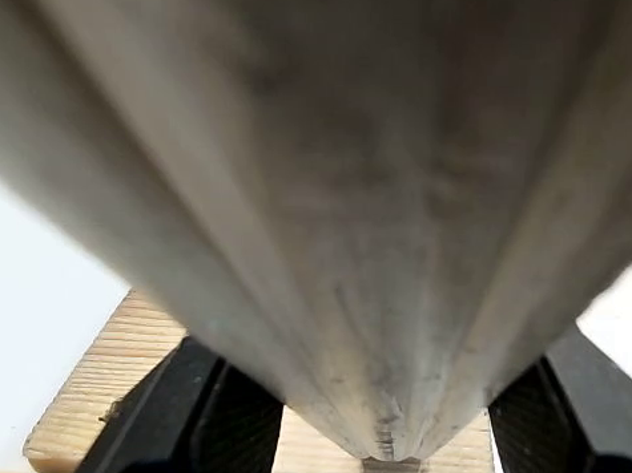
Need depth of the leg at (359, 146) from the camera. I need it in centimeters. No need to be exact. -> 4 centimeters
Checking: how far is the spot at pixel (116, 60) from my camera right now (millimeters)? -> 38 millimeters
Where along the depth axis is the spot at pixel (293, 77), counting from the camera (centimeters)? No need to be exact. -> 4 centimeters
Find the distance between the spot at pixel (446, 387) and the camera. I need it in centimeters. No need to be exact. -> 7 centimeters
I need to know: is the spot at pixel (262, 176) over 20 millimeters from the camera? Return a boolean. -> true
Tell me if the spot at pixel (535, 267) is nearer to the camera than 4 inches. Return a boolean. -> true
